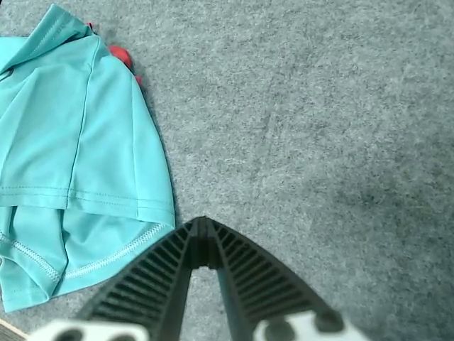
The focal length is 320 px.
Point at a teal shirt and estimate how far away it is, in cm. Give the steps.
Position in the image: (86, 188)
Endpoints: (87, 26), (87, 285)
Size in pixels = 285 − 26 = 259 px
True size ≈ 23.7 cm
Distance = focal length × true size / size in pixels = 320 × 23.7 / 259 = 29.3 cm
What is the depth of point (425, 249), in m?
0.216
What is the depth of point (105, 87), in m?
0.288
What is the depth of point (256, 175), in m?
0.258
